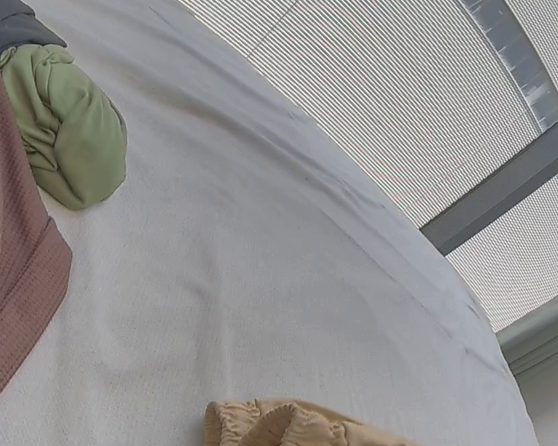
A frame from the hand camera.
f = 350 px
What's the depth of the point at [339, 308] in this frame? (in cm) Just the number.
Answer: 36.5
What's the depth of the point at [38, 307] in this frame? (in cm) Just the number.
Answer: 14.0
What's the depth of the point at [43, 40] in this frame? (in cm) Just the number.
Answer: 21.2
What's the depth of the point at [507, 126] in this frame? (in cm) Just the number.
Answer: 126.5
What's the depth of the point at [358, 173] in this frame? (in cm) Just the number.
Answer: 103.5
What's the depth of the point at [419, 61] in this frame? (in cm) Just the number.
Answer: 114.9
